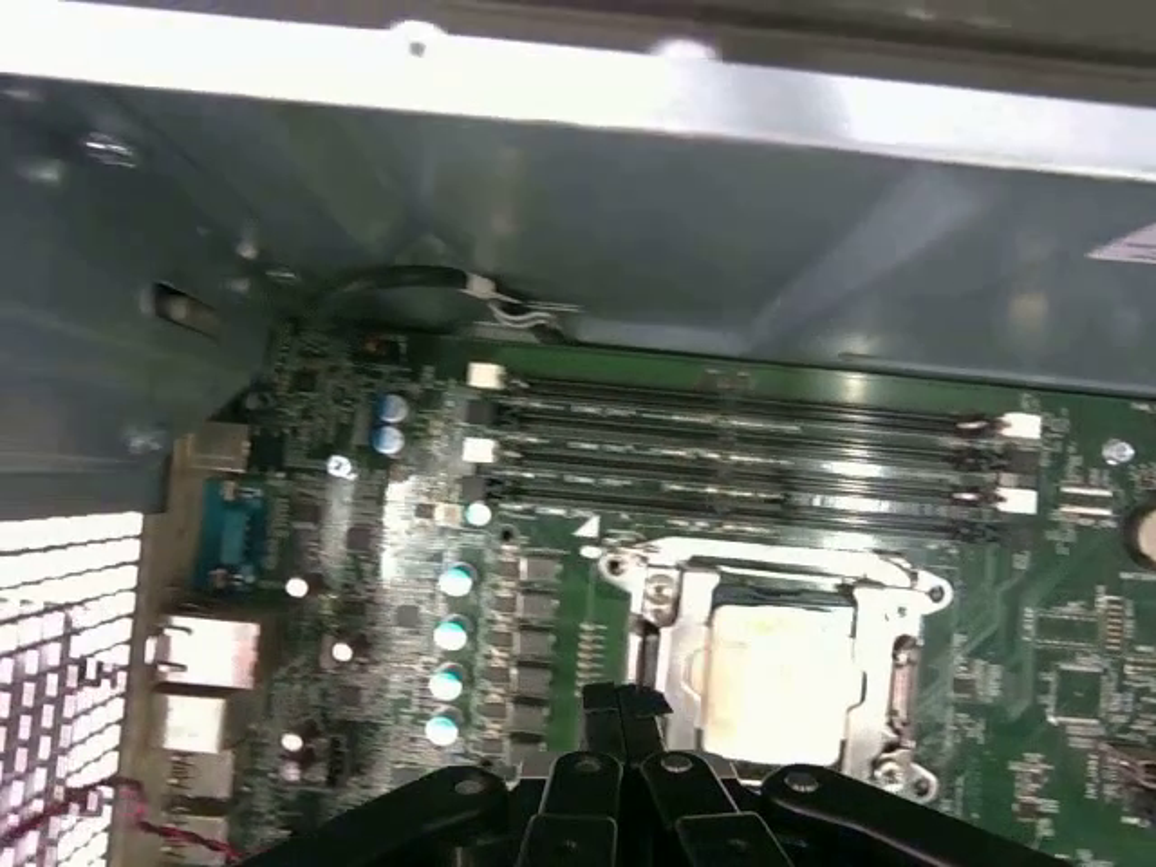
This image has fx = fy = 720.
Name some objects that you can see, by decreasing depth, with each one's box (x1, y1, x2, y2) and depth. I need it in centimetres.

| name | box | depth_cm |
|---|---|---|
| black memory slot | [522, 378, 997, 437] | 20.9 |
| black memory slot | [488, 464, 788, 502] | 20.8 |
| black memory slot | [511, 448, 993, 506] | 20.8 |
| black memory slot | [497, 410, 999, 471] | 20.7 |
| green motherboard | [229, 327, 1156, 867] | 20.6 |
| black memory slot | [499, 482, 997, 540] | 20.6 |
| blue capacitor | [376, 394, 410, 424] | 20.1 |
| blue capacitor | [370, 426, 405, 457] | 20.1 |
| blue capacitor | [437, 564, 475, 598] | 19.9 |
| blue capacitor | [434, 618, 470, 652] | 19.8 |
| blue capacitor | [428, 667, 464, 703] | 19.8 |
| blue capacitor | [424, 713, 459, 748] | 19.7 |
| red wire | [0, 775, 240, 862] | 17.1 |
| black cable | [316, 266, 569, 343] | 14.9 |

